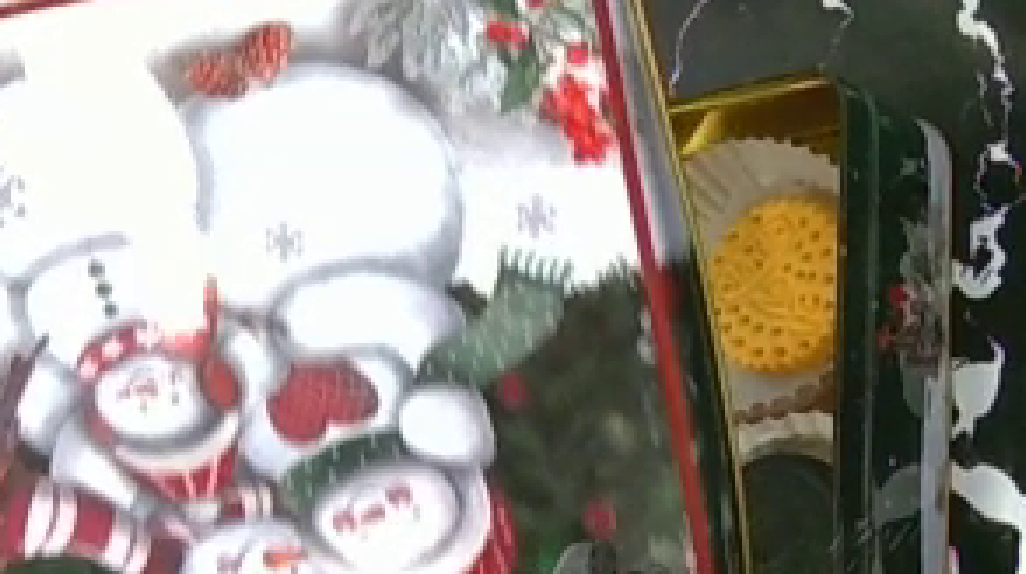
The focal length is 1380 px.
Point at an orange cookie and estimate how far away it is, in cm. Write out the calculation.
Location: (775, 267)
Endpoints: (775, 197), (775, 376)
Apparent size = 376 - 197 = 179 px
Real size ≈ 4.8 cm
Distance from the camera = focal length × real size / apparent size = 1380 × 4.8 / 179 = 37.0 cm
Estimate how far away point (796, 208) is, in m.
0.364
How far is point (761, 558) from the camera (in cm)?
35.9
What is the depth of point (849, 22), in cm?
37.9
